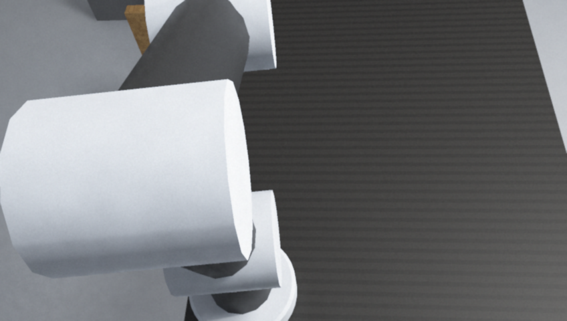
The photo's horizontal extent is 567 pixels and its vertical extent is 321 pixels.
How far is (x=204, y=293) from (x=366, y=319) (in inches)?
8.70

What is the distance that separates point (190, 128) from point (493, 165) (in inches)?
24.09

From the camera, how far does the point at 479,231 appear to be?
71.0 centimetres

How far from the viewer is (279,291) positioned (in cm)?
65.2

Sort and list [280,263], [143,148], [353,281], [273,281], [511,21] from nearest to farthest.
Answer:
[143,148] → [273,281] → [280,263] → [353,281] → [511,21]

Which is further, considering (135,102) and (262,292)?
(262,292)

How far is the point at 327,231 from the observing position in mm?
729

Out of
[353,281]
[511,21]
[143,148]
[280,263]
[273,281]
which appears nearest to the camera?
[143,148]

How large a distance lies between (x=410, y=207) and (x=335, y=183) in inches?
4.32

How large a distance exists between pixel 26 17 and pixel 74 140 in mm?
2534

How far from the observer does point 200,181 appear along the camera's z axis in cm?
25.3

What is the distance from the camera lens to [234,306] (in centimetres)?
61.9

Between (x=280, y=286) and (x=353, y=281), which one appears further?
(x=353, y=281)

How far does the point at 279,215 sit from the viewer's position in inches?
29.51

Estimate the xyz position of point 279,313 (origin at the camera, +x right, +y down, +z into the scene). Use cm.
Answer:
(-0.4, 18.2, 63.6)

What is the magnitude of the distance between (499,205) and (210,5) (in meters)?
0.489

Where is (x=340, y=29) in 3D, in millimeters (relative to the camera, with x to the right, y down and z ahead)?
(101, -232, 947)

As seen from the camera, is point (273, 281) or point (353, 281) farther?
point (353, 281)

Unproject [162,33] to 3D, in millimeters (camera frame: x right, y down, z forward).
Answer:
(-93, -98, 412)

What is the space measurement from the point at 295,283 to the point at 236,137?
396 mm

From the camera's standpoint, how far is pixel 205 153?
255 millimetres

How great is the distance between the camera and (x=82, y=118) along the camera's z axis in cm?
26.9

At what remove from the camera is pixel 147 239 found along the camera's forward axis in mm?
264
